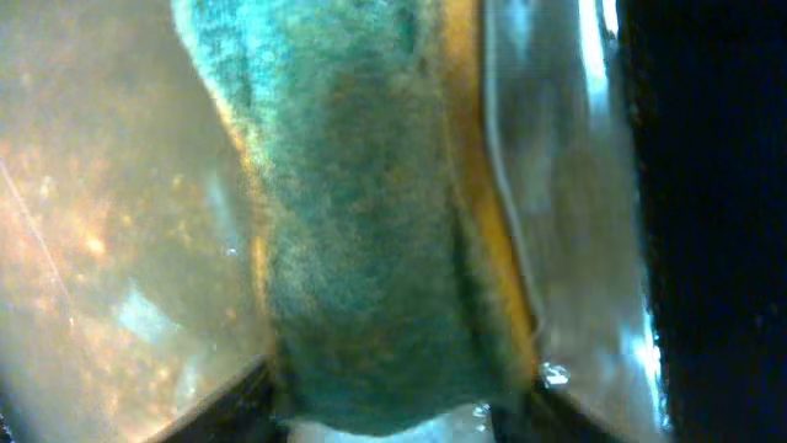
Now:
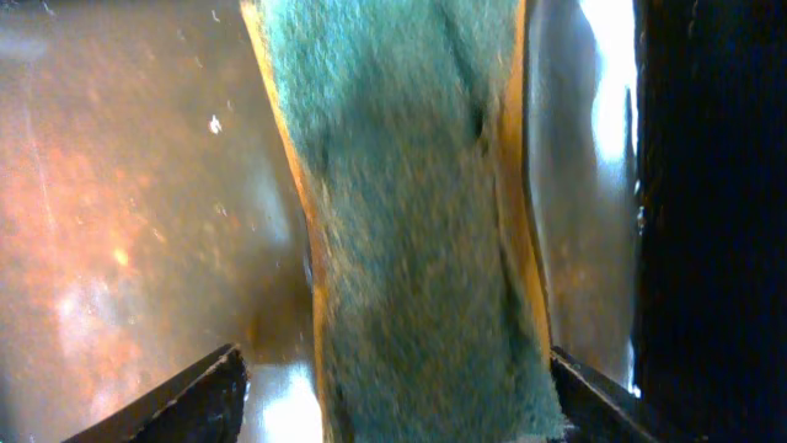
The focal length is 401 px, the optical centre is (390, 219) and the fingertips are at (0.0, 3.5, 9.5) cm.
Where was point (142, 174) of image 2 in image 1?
[94, 157]
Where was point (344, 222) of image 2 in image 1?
[275, 163]
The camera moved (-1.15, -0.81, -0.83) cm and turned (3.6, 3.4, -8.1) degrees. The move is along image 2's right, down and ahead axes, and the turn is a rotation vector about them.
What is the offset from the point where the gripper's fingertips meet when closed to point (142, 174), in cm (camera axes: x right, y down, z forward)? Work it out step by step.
Same point in image 1: (94, 157)
Lens distortion: small
Corrected for the turn = (94, 157) rotated by (-3.6, -3.4, 8.1) degrees = (70, 136)
Shift in x = 70 - 142 = -72 px
Pixels from centre = 70 - 390 = -320 px
Depth = (focal length × move right - pixels from centre × move ahead) / shift = (401 × (-1.15) - (-320) × (-0.83)) / (-72) = (-461.15 - 265.6) / (-72) = -726.75 / (-72) = 10.1 cm
Right of the camera = (x - centre x) × depth / focal length = (142 - 390) × 10.1 / 401 = -6.2 cm
Down from the camera = (y - centre y) × depth / focal length = (174 - 219) × 10.1 / 401 = -1.1 cm
Offset = (right, down, depth) - fingertips = (-6.2, -1.1, 10.1) - (0.0, 3.5, 9.5) = (-6.2, -4.6, 0.6) cm
Would closing now pinch that exact spot? no
